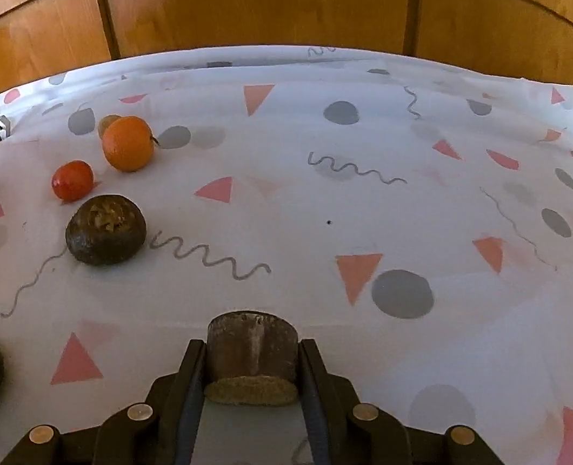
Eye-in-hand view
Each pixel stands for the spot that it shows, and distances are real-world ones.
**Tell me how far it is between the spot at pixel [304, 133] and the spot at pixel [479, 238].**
I get 14.6 cm.

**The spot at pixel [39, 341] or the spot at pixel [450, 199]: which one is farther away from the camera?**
The spot at pixel [450, 199], it's more distant.

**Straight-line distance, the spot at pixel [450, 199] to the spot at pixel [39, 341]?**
Somewhere around 24.6 cm.

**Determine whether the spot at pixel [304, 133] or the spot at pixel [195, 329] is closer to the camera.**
The spot at pixel [195, 329], I think.

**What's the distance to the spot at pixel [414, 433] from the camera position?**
The spot at pixel [414, 433] sits about 7.1 cm away.

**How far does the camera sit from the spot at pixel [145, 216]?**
Depth: 18.0 cm.

